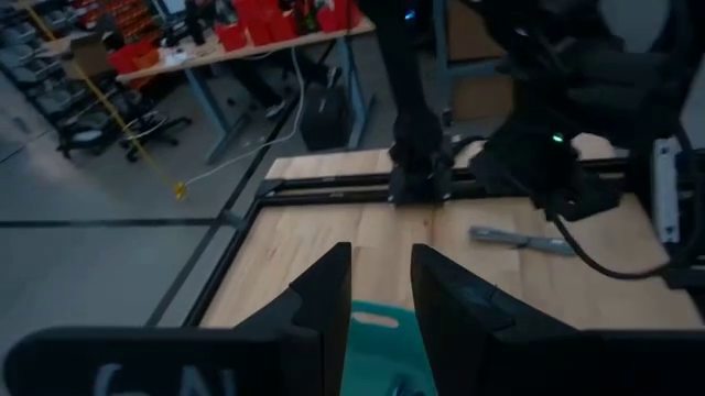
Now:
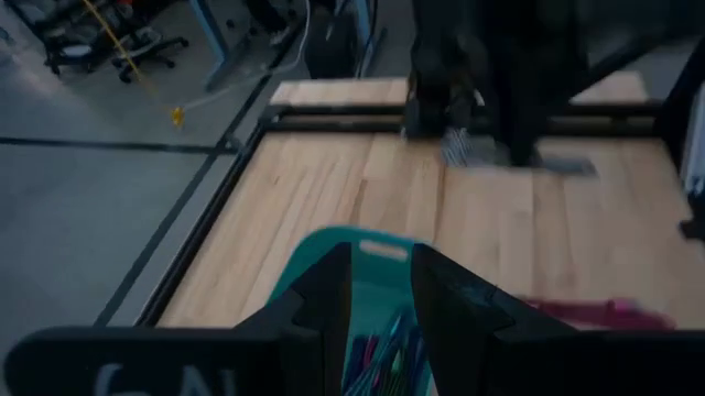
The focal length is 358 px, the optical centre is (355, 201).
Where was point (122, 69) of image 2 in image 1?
[129, 150]
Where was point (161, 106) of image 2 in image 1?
[165, 181]
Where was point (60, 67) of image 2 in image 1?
[71, 152]
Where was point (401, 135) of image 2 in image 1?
[389, 203]
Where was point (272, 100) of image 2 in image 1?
[267, 176]
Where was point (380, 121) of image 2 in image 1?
[369, 190]
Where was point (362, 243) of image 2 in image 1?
[358, 315]
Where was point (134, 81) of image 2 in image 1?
[140, 160]
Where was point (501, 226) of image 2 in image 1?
hidden
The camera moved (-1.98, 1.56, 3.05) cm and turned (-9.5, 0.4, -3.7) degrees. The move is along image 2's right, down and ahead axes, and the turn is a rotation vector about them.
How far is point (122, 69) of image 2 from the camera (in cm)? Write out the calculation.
In image 1: (129, 150)
Lens distortion: small
Corrected for the turn = (129, 150) rotated by (9.5, -0.4, 3.7) degrees = (122, 71)
Parallax in y = 71 - 69 = 2 px, too small to triangulate
Estimated depth ≈ 320.7 cm
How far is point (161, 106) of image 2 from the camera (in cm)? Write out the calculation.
In image 1: (165, 181)
Lens distortion: small
Corrected for the turn = (165, 181) rotated by (9.5, -0.4, 3.7) degrees = (160, 107)
Parallax in x = 160 - 161 = -1 px, too small to triangulate
Estimated depth ≈ 275.8 cm
